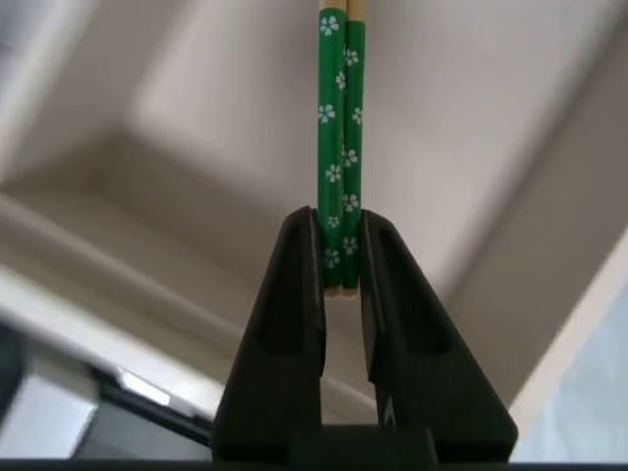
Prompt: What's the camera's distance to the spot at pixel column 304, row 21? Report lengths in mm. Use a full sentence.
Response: The depth of the spot at pixel column 304, row 21 is 328 mm.

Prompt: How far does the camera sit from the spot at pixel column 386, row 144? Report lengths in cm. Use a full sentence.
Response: The spot at pixel column 386, row 144 appears at a camera distance of 34.6 cm.

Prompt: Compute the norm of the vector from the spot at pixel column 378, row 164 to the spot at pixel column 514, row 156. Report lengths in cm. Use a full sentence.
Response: The direct distance between the spot at pixel column 378, row 164 and the spot at pixel column 514, row 156 works out to 11.0 cm.

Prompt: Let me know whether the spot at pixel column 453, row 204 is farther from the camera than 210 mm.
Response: yes

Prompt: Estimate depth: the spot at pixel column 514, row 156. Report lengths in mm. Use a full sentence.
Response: From the viewpoint of this photo, the spot at pixel column 514, row 156 is 348 mm away.

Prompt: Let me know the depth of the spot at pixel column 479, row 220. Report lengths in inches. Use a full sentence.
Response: The estimated depth of the spot at pixel column 479, row 220 from the camera is 14.3 in.

